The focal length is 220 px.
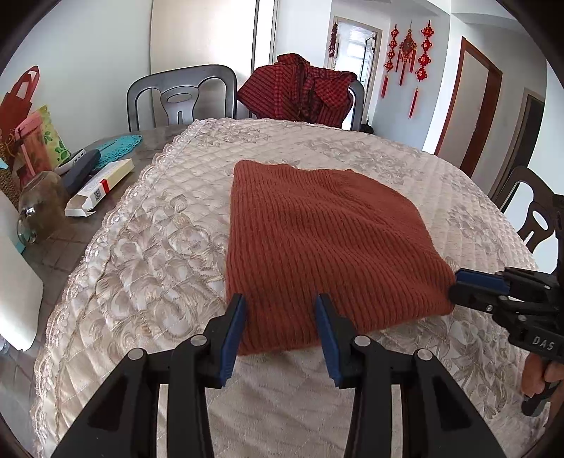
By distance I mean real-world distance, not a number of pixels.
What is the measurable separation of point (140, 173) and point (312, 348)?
31.5cm

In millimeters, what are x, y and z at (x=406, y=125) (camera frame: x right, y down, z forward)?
(1482, -1336, 1928)

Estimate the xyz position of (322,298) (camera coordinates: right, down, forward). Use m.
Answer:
(0.022, 0.029, 0.106)

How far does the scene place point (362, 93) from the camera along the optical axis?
653mm

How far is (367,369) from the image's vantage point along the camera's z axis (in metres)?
0.06

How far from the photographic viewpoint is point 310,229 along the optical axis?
15.0 centimetres

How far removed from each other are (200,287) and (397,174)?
14.19 inches

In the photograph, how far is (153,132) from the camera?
44.3cm

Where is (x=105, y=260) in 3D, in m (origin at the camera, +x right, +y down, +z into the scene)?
(-0.164, 0.018, 0.157)

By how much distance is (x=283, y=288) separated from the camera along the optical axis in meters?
0.12

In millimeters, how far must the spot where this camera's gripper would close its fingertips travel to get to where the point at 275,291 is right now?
14

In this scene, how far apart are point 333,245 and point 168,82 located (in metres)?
0.74

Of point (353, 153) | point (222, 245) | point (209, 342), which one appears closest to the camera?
point (209, 342)

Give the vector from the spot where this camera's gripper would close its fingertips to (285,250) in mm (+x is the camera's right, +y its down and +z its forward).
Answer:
(5, -29, 1)

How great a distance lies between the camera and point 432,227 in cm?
23.1

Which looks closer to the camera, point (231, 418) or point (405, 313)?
point (231, 418)

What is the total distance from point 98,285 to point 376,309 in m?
0.22

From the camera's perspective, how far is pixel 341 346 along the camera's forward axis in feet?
0.24

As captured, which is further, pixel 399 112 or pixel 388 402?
pixel 399 112

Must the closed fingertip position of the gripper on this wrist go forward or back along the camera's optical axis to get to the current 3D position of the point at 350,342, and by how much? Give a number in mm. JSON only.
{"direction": "back", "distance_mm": 57}

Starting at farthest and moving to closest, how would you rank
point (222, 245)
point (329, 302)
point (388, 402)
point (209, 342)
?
point (222, 245), point (329, 302), point (209, 342), point (388, 402)

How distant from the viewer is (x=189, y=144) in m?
0.35

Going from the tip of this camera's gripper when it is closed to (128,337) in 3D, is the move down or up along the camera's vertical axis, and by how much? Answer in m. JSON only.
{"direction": "down", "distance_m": 0.033}

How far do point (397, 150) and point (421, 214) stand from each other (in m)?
0.28

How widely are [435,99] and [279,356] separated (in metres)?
2.44

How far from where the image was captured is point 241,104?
71.0 centimetres
